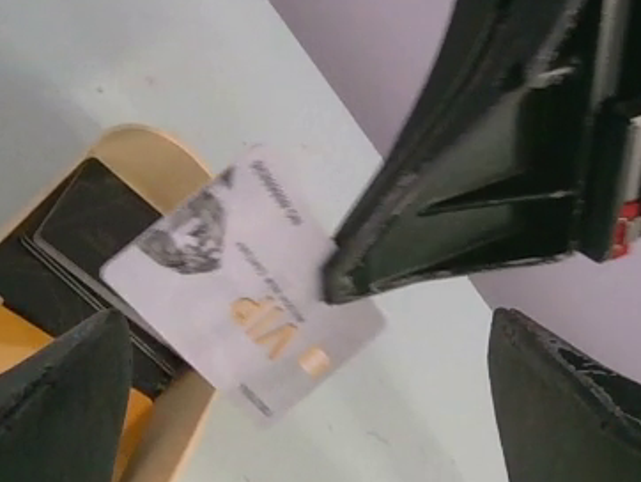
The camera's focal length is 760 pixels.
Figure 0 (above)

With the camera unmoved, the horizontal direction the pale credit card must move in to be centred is right.
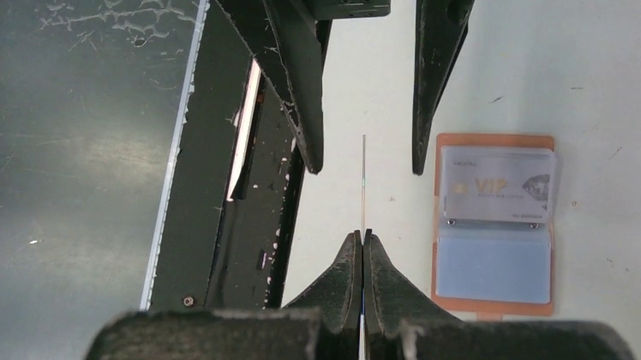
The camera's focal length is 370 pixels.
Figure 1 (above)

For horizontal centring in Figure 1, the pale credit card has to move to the left.
